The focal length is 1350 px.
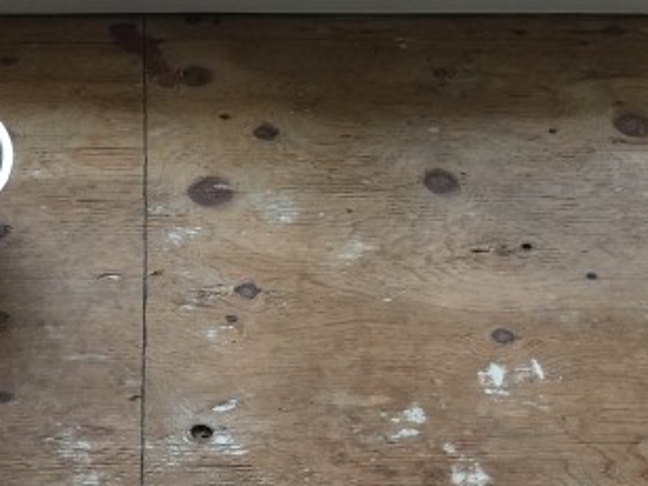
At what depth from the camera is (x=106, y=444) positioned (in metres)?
1.31

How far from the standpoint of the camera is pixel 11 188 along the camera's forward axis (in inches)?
61.8

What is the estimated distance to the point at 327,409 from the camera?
1.37 meters

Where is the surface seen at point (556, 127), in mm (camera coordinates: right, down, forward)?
(280, -139, 1715)

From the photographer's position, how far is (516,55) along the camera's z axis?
1.81m

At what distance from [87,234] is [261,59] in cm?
38

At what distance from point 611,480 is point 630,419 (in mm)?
82

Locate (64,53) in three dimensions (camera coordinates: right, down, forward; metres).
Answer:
(-0.34, -0.25, 1.75)

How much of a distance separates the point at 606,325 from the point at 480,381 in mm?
166

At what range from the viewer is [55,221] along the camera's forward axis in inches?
60.4

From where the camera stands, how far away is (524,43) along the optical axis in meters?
1.83

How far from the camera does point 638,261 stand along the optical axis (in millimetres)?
1556

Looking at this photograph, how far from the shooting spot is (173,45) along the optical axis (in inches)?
70.0

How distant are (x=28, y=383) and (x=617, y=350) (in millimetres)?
616

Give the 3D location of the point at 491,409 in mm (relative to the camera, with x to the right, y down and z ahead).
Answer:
(168, 169, 1385)

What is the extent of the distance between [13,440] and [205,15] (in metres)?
0.74

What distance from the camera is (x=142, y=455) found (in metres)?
1.31

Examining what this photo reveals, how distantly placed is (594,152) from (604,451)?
454 mm
